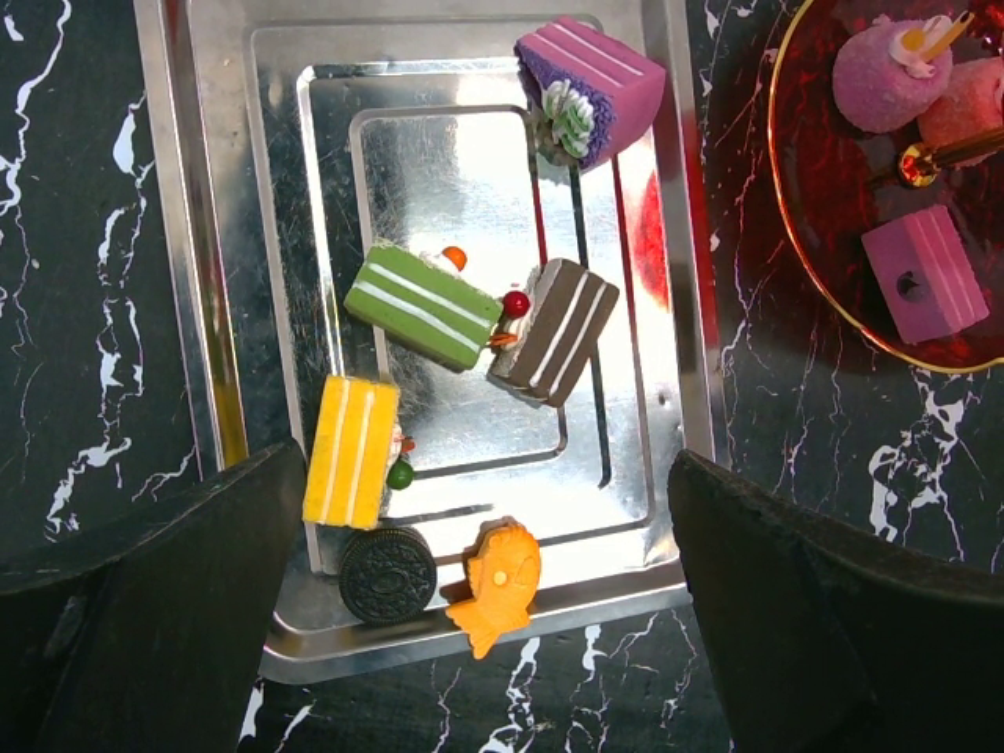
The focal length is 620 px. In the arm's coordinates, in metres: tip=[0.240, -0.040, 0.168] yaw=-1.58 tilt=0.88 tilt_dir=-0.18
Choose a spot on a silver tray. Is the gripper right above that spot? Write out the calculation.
Silver tray: at (319, 132)
Where the gripper would land: (423, 414)
Gap right in the picture ~ -0.049 m
Gap up in the picture ~ 0.134 m
Picture right, in the arm's axes = (cos(yaw), sin(yaw)) = (cos(-1.58), sin(-1.58)) = (-0.009, -1.000)
Picture up, in the arm's axes = (-sin(yaw), cos(yaw)) = (1.000, -0.009)
Move = gap right * picture right + gap up * picture up = -0.049 * (-0.009, -1.000) + 0.134 * (1.000, -0.009) = (0.134, 0.048) m
Target = tip + move = (0.240, -0.040) + (0.134, 0.048) = (0.374, 0.008) m
Length of the move = sqrt(0.134**2 + 0.048**2) = 0.142 m
Lined up (within 0.02 m)? 0.142 >= 0.02, so no
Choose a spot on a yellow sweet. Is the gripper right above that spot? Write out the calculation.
Yellow sweet: at (353, 438)
Where the gripper would land: (423, 414)
Gap right in the picture ~ -0.032 m
Gap up in the picture ~ -0.008 m
Picture right, in the arm's axes = (cos(yaw), sin(yaw)) = (cos(-1.58), sin(-1.58)) = (-0.009, -1.000)
Picture up, in the arm's axes = (-sin(yaw), cos(yaw)) = (1.000, -0.009)
Move = gap right * picture right + gap up * picture up = -0.032 * (-0.009, -1.000) + (-0.008) * (1.000, -0.009) = (-0.008, 0.032) m
Target = tip + move = (0.240, -0.040) + (-0.008, 0.032) = (0.232, -0.008) m
Length of the move = sqrt((-0.008)**2 + 0.032**2) = 0.033 m
Lined up (within 0.02 m)? 0.033 >= 0.02, so no
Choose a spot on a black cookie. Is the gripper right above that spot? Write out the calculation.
Black cookie: at (388, 565)
Where the gripper would land: (423, 414)
Gap right in the picture ~ -0.016 m
Gap up in the picture ~ -0.069 m
Picture right, in the arm's axes = (cos(yaw), sin(yaw)) = (cos(-1.58), sin(-1.58)) = (-0.009, -1.000)
Picture up, in the arm's axes = (-sin(yaw), cos(yaw)) = (1.000, -0.009)
Move = gap right * picture right + gap up * picture up = -0.016 * (-0.009, -1.000) + (-0.069) * (1.000, -0.009) = (-0.069, 0.017) m
Target = tip + move = (0.240, -0.040) + (-0.069, 0.017) = (0.171, -0.023) m
Length of the move = sqrt((-0.069)**2 + 0.017**2) = 0.071 m
Lined up (within 0.02 m)? 0.071 >= 0.02, so no
